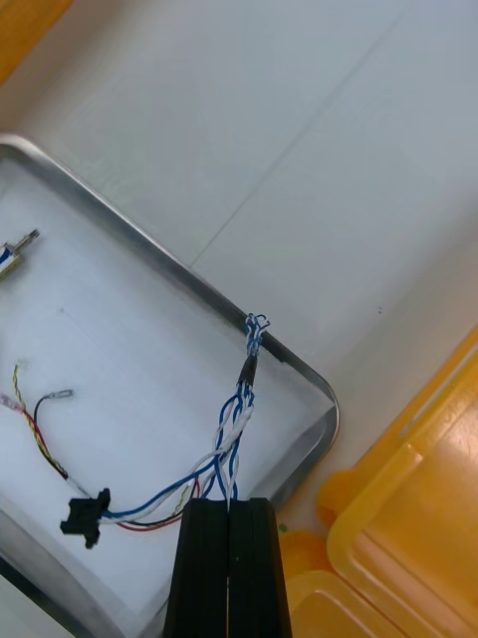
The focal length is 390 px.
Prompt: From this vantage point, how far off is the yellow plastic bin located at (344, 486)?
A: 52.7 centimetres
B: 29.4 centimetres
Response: B

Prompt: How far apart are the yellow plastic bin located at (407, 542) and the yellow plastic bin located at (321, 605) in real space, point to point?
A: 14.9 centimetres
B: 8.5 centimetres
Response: B

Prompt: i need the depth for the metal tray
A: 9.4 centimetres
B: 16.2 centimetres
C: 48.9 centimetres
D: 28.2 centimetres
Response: D

